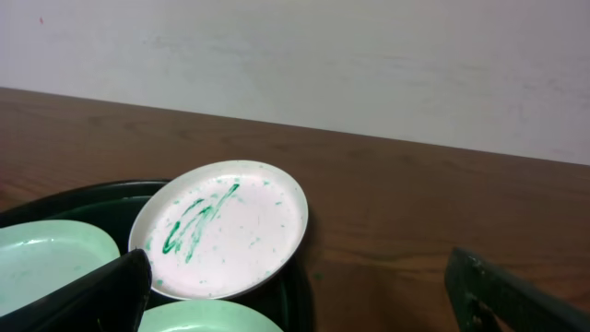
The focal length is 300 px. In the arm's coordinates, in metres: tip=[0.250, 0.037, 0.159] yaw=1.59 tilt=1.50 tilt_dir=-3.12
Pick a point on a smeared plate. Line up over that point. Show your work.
Smeared plate: pixel (219, 225)
Where the gripper would land: below the image
Error right in the image: about -0.075 m
Error up in the image: about 0.188 m
Image right, in the arm's axes = (cos(yaw), sin(yaw)) = (cos(1.59), sin(1.59)) = (-0.019, 1.000)
Image up, in the arm's axes = (-sin(yaw), cos(yaw)) = (-1.000, -0.019)
Move = error right * image right + error up * image up = -0.075 * (-0.019, 1.000) + 0.188 * (-1.000, -0.019) = (-0.187, -0.079) m
Target = tip + move = (0.250, 0.037) + (-0.187, -0.079) = (0.063, -0.042) m
Distance to move = sqrt((-0.187)^2 + (-0.079)^2) = 0.203 m
Lined up already (within 0.02 m)? 0.203 >= 0.02, so no
